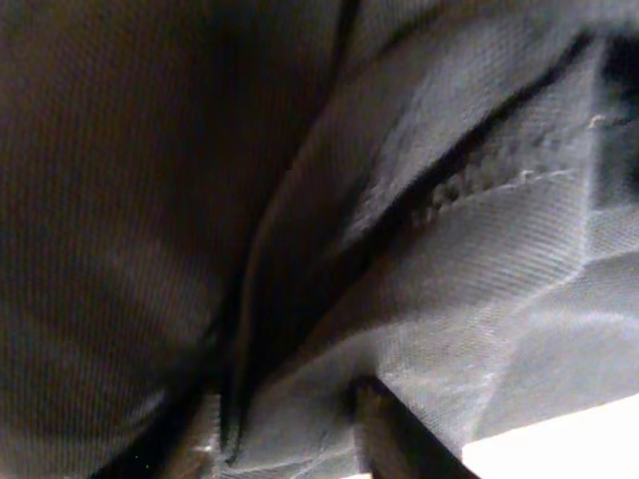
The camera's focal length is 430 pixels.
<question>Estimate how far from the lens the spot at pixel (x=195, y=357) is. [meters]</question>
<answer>0.090 m from the camera.</answer>
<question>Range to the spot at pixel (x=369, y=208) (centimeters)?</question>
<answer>The depth is 8.4 cm.</answer>
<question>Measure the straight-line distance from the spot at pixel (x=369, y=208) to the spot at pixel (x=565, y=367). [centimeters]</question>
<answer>About 9.5 cm.</answer>
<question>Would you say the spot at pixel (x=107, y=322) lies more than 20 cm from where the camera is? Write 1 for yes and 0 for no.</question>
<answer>0</answer>
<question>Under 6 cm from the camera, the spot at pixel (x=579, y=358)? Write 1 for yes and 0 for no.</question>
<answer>0</answer>
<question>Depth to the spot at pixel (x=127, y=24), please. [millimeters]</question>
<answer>Depth: 66 mm.</answer>
